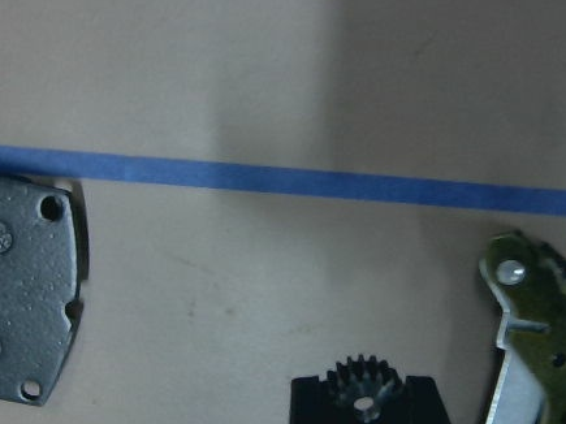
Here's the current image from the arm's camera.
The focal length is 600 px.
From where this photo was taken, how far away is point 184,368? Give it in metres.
Approx. 0.236 metres

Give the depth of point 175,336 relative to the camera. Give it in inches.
Approx. 9.1 inches

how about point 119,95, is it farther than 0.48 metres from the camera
Nope

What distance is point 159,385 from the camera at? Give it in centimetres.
Approx. 23.9 centimetres

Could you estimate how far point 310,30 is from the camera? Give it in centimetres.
Approx. 19.5 centimetres

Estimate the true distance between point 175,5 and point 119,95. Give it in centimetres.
Approx. 3.5 centimetres

